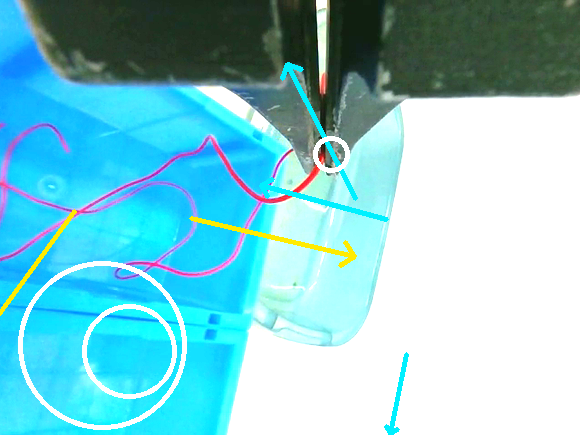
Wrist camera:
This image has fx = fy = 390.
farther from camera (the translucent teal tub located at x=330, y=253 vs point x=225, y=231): the translucent teal tub located at x=330, y=253
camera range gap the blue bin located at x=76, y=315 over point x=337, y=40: 16 cm
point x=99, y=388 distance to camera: 33 cm
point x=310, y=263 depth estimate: 54 cm
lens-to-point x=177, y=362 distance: 31 cm
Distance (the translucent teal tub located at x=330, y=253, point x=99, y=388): 32 cm
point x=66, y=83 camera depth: 29 cm
